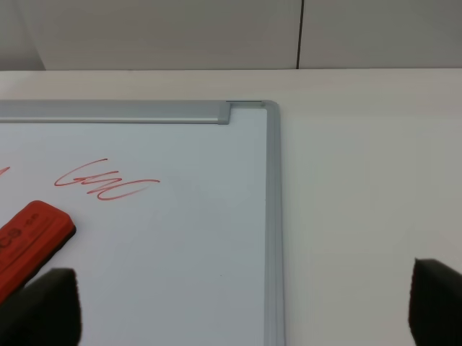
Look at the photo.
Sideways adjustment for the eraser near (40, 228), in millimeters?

It comes to 179 mm to the left.

